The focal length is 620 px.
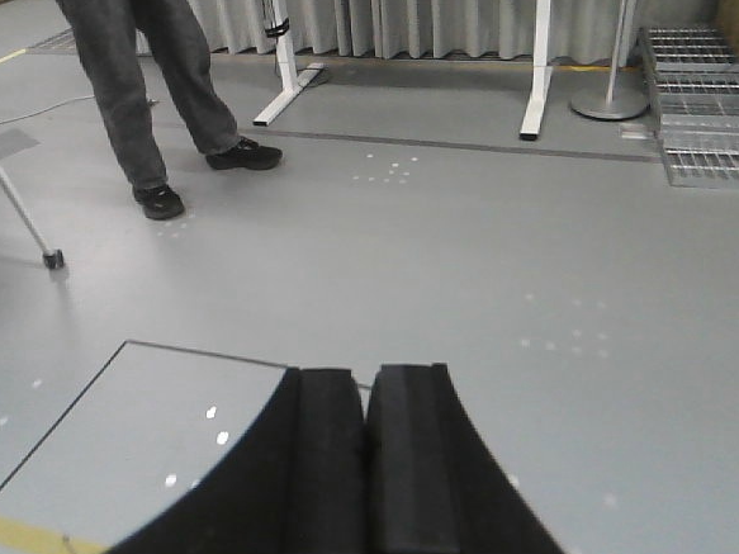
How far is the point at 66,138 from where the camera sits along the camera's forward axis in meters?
2.519

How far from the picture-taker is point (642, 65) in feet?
8.576

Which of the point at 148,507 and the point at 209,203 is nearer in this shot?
the point at 148,507

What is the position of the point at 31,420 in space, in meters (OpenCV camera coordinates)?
(-0.712, 0.301, 1.336)

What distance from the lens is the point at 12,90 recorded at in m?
3.051

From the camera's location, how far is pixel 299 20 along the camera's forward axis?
9.746 feet

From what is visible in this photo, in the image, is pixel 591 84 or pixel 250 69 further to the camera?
pixel 250 69

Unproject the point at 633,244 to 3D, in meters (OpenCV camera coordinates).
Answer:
(0.690, -0.087, 1.653)

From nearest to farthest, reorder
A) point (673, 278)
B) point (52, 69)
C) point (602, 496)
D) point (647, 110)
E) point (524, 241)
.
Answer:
point (602, 496)
point (673, 278)
point (524, 241)
point (647, 110)
point (52, 69)

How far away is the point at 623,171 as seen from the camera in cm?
195.9

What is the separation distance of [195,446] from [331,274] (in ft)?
1.919

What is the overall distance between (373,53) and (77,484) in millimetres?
2341

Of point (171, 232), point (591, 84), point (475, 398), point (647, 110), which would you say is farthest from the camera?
point (591, 84)

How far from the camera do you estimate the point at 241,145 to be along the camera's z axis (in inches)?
84.25

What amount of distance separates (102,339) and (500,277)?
3.249 ft

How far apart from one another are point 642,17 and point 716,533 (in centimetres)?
225.5

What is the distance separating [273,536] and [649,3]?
300.5 centimetres

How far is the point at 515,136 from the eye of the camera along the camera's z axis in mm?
2219

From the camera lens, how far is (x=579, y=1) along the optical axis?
255.6cm

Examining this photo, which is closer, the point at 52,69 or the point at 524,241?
the point at 524,241

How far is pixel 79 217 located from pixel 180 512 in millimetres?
2124

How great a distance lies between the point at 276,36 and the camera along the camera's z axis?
8.190 ft

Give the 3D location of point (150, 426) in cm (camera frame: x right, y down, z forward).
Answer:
(-44.7, 30.4, 129.3)
